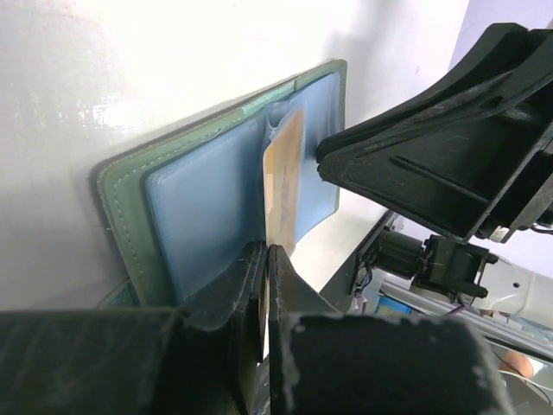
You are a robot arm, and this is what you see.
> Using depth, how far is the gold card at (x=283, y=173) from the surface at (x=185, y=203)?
They're about 55 mm apart.
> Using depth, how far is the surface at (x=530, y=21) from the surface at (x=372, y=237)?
They're about 467 mm apart.
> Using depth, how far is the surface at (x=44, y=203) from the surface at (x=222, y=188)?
They're about 59 mm apart.
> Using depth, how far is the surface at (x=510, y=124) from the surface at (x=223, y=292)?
They're about 142 mm apart.
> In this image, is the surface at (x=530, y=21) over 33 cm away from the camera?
yes
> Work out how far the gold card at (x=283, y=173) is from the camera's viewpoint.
154 mm or so.
